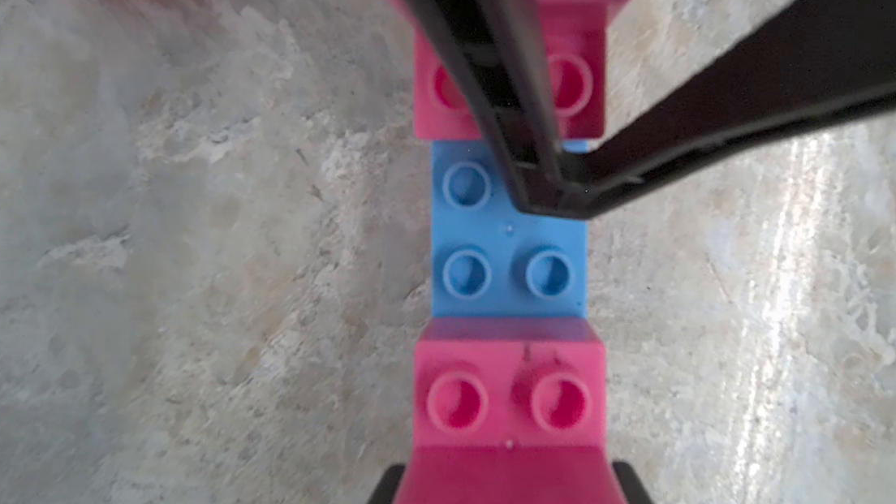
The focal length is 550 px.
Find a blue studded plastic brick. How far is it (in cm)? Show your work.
Location: (506, 256)
Edge pixels: (432, 229), (586, 229)
Size in the image = 586 - 432 = 154 px
Physical size: about 3.1 cm
Distance from the camera = focal length * physical size / size in the image = 550 * 3.1 / 154 = 11.1 cm
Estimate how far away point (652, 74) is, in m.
0.149
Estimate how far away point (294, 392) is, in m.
0.147
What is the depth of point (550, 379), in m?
0.086
